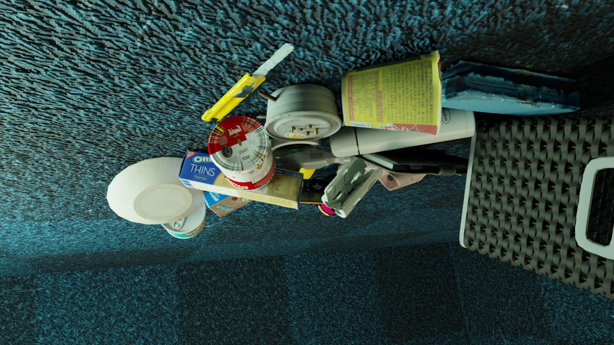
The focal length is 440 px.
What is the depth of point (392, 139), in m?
0.680
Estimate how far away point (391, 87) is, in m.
0.483
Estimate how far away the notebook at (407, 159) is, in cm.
78.5
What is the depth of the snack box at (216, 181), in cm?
75.8
